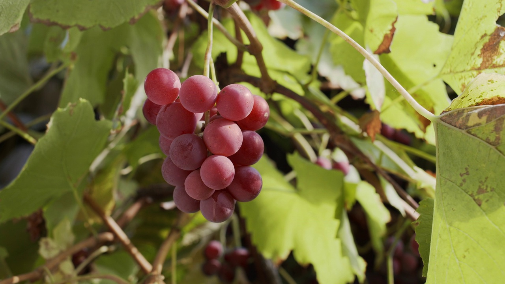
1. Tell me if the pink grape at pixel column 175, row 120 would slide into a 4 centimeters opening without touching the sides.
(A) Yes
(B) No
A
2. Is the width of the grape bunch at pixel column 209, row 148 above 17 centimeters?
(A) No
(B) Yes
A
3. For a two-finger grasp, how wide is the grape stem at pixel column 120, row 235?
0.6 centimeters
